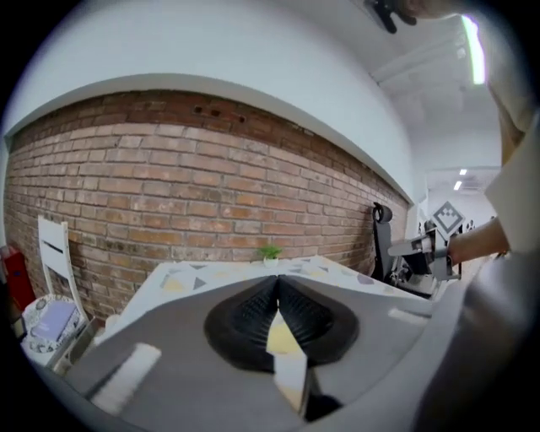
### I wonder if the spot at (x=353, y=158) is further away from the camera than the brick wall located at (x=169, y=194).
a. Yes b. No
a

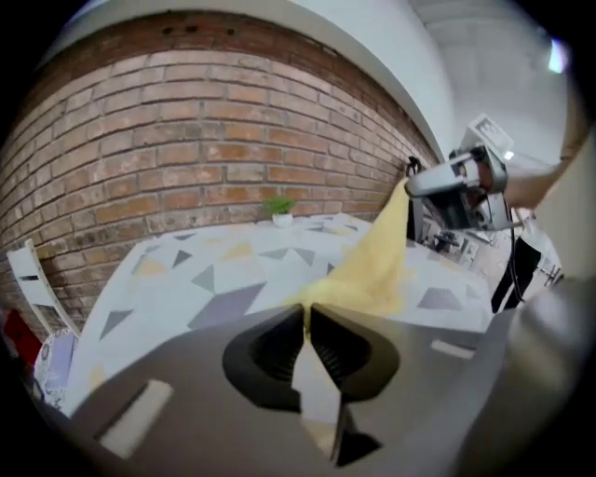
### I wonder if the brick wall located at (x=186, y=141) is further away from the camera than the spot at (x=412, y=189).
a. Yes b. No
a

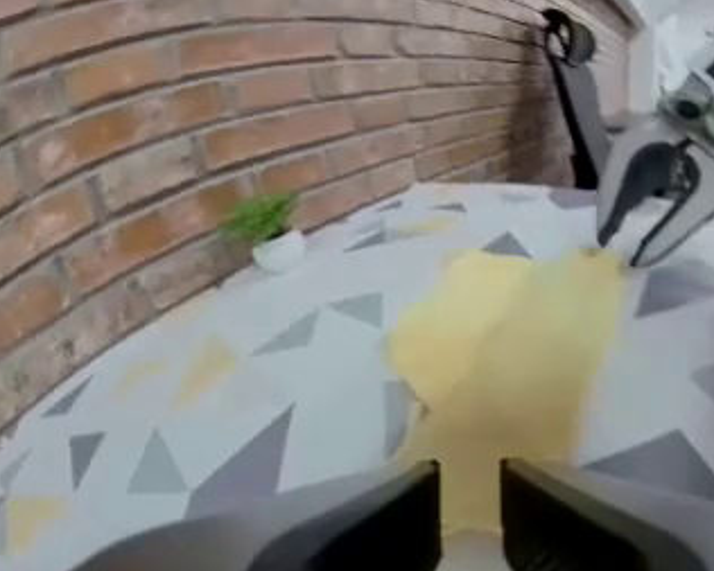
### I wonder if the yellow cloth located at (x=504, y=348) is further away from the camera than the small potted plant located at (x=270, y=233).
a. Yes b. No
b

